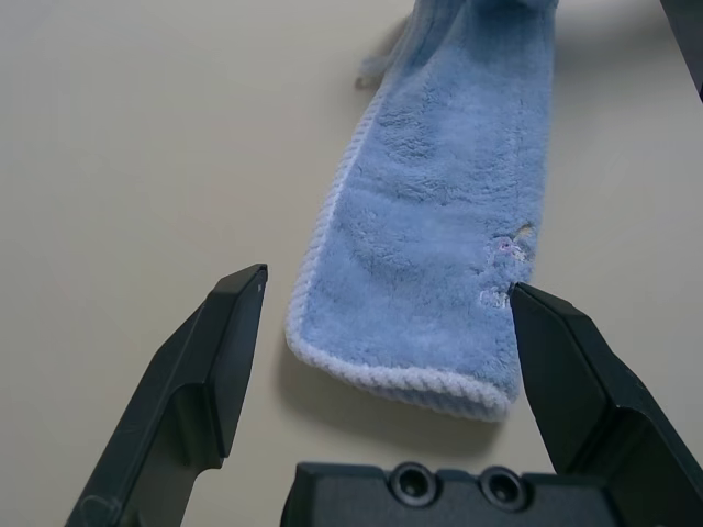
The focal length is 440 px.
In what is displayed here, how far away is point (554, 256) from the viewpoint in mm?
227

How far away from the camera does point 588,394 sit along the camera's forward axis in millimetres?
83

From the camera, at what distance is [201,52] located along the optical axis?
343 mm

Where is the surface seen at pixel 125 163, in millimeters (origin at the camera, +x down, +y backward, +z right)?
(-69, -285, -150)

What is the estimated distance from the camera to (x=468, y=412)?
18.1 cm

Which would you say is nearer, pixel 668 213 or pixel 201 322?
pixel 201 322

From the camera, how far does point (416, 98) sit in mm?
276

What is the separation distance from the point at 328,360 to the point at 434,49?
0.234 metres

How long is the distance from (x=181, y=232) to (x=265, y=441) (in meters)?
0.129

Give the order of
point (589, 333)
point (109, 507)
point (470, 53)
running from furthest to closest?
point (470, 53), point (589, 333), point (109, 507)

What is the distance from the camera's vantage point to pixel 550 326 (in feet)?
0.328

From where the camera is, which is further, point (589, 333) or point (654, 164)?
point (654, 164)

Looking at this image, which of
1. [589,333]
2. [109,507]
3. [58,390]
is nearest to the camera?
[109,507]

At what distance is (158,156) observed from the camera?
0.937 feet

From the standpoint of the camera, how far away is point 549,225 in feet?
0.777

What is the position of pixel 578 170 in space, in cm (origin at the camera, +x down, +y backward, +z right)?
(-5.7, -25.5, 13.5)

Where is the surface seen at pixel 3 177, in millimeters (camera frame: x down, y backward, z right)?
(-60, -287, -233)

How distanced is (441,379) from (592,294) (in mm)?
99

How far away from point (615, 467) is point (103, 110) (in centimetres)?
36.5

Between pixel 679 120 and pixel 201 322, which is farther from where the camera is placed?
pixel 679 120

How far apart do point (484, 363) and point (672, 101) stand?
9.22 inches

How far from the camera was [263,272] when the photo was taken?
123 mm

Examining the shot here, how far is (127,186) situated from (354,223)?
0.501 feet
